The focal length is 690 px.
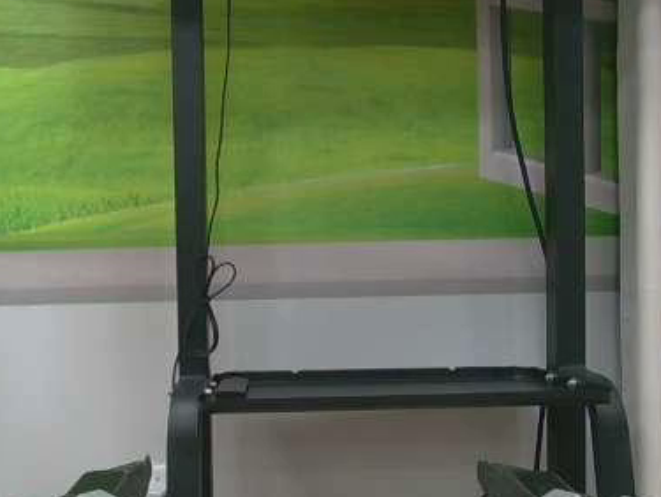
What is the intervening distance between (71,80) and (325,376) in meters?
0.60

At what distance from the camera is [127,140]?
106.8 centimetres

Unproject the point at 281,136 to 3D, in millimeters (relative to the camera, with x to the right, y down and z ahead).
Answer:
(-79, -171, 1080)

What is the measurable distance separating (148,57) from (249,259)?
1.146 ft

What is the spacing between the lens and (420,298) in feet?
3.53

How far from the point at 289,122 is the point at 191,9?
226mm

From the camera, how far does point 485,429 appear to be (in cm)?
107.2

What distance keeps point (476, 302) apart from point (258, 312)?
1.112ft

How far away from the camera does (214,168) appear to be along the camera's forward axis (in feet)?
3.52

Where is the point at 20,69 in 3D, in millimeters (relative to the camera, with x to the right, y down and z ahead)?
(-484, -279, 1066)

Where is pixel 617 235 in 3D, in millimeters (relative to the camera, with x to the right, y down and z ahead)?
(437, -18, 1092)

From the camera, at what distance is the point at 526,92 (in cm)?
110.2

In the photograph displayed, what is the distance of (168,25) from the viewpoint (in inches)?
42.54

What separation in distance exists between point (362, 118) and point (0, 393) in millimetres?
712

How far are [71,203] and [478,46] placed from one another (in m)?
0.67

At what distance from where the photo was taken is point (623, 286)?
3.391 ft

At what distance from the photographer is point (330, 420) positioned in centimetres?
106.0

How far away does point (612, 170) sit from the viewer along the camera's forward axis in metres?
1.09
